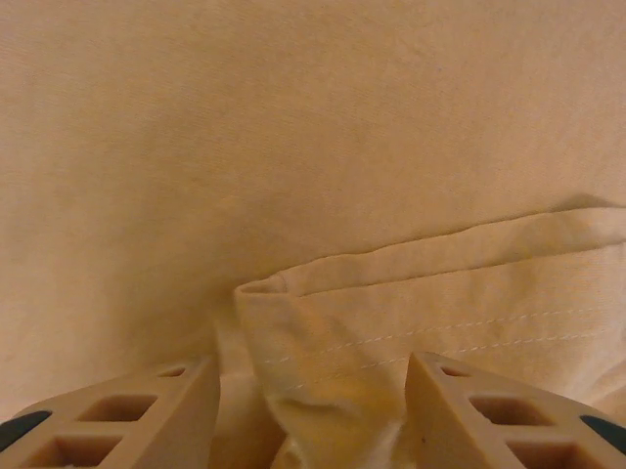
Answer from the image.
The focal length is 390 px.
Query: Is distance camera to the spot at pixel (460, 375) smaller than 4.1 cm?
Result: Nope.
Query: Is distance camera to the spot at pixel (127, 209) smaller than 5 cm?
Result: Nope.
Query: Is distance camera to the spot at pixel (394, 256) smaller than 4.3 cm?
Result: Nope.
Query: Is distance camera to the spot at pixel (444, 364) smaller than 10 cm?
Result: Yep.
Query: Is distance camera to the spot at pixel (543, 71) smaller than 23 cm?
Result: Yep.
Query: Is distance camera to the spot at pixel (465, 84) smaller than 7 cm?
Result: Nope.
Query: how far between the spot at pixel (543, 71) and the spot at pixel (612, 226)
(Unit: cm)
Result: 5.4
Query: Please verify whether the lens is less than 5 cm from the spot at pixel (612, 226).
Result: Nope.
